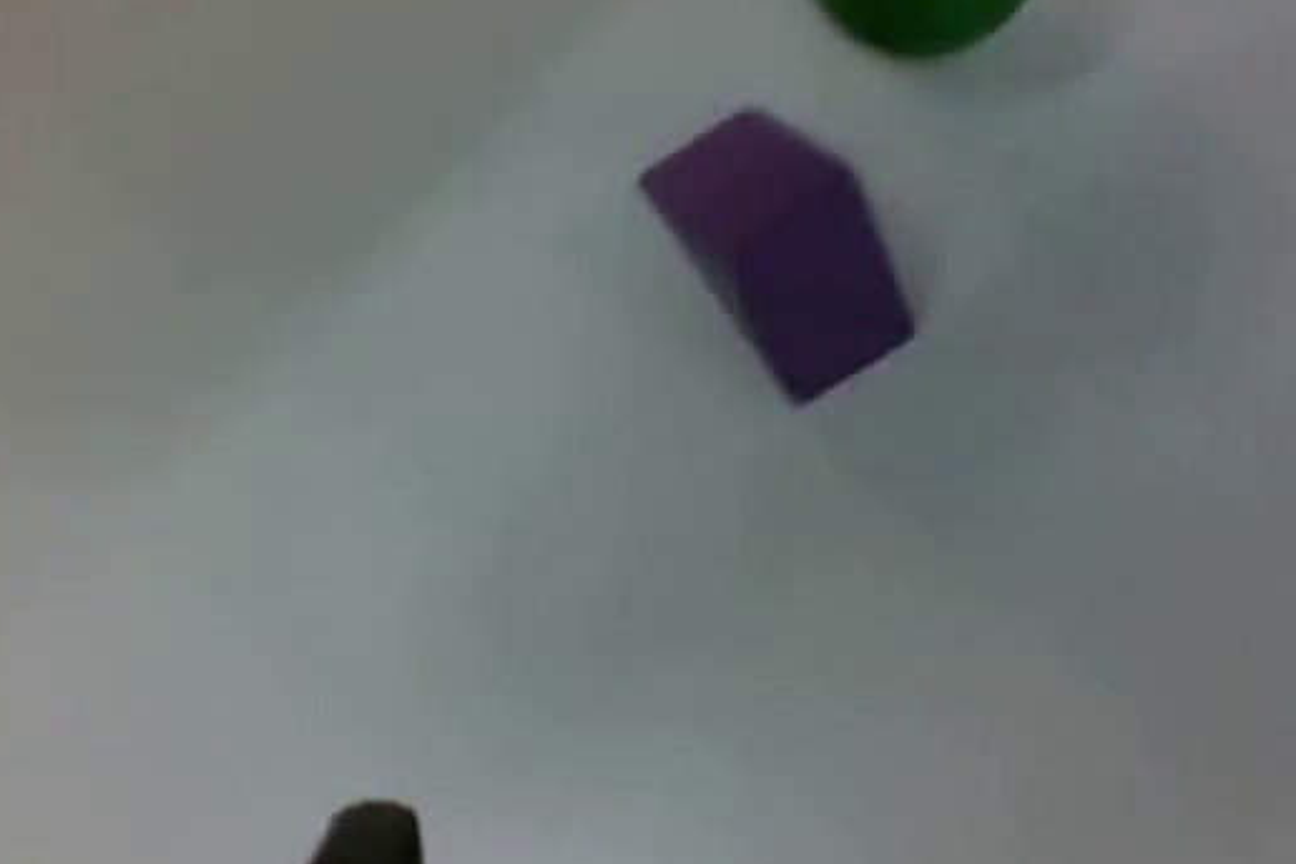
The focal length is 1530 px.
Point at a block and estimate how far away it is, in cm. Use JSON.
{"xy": [782, 257], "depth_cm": 28.7}
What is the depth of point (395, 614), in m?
0.304
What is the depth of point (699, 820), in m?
0.296
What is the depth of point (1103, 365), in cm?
30.3
